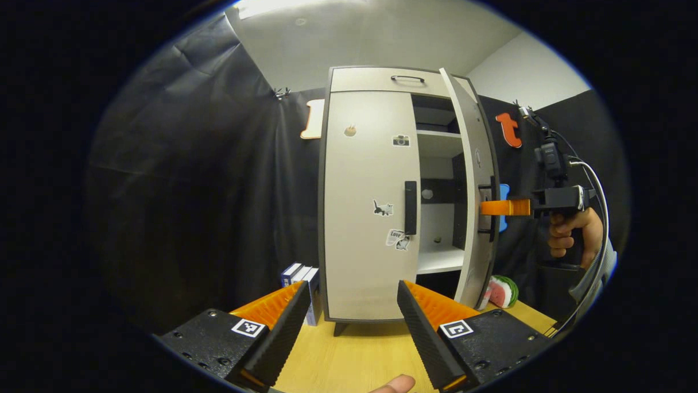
distance camera the shoe cabinet at x=385, y=79
Report lengths in inches.
18.5 inches.
distance camera the spot at pixel x=305, y=253
Report lengths in inches.
35.4 inches.
distance camera the spot at pixel x=225, y=150
Report lengths in inches.
21.6 inches.
distance camera the spot at pixel x=238, y=106
Report lengths in inches.
22.0 inches.
distance camera the spot at pixel x=338, y=195
Report lengths in inches.
17.8 inches.
distance camera the spot at pixel x=413, y=142
Report lengths in inches.
17.6 inches.
